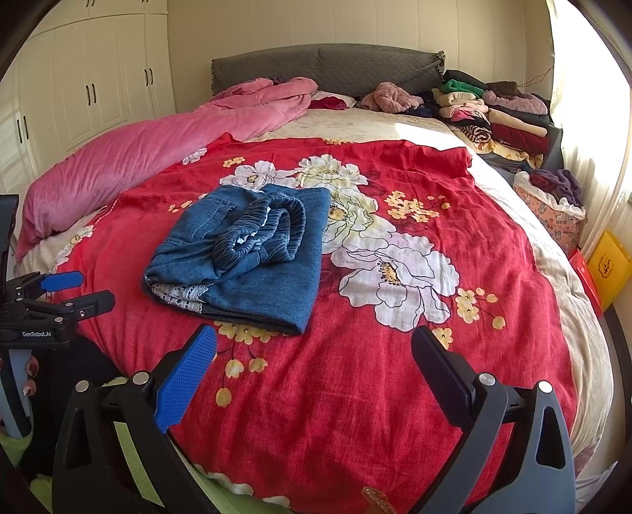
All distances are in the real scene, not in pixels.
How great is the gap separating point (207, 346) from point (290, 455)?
0.119 metres

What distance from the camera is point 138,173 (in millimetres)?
522

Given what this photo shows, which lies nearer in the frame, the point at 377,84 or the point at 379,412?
the point at 379,412

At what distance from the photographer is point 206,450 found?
0.148 m

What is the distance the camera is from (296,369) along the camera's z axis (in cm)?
18.3

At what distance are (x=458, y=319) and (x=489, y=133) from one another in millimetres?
1620

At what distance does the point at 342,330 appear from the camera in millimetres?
204

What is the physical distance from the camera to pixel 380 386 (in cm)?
16.5

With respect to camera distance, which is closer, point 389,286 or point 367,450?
point 367,450

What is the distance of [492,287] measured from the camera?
227mm

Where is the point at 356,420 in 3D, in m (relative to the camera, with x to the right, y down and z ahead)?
(0.032, 0.119, 0.150)

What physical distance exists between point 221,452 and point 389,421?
0.462 ft

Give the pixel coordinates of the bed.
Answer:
(585, 316)

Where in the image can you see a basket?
(553, 210)

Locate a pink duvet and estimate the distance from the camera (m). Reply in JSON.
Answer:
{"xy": [158, 158], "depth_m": 0.554}

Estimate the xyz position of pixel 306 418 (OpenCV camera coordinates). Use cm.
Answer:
(-0.5, 11.9, 15.5)

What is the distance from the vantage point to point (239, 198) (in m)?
0.310

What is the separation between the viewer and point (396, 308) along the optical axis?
0.715 feet

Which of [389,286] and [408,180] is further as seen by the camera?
[408,180]

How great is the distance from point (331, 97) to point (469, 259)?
1.712 meters
